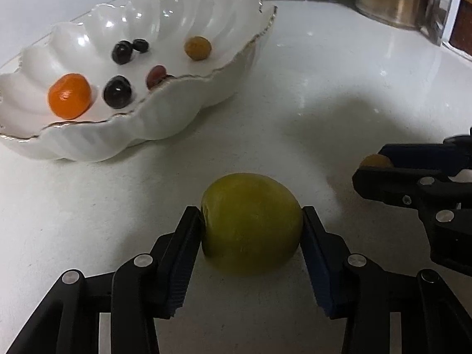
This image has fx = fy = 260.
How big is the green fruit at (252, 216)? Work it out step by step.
Physical span ≈ 4.1 cm
Edge pixels: (252, 173), (252, 274)
Span in the image = 274 - 173 = 101 px
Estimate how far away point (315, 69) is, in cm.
24.9
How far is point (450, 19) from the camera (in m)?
0.268
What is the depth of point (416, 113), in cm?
20.2
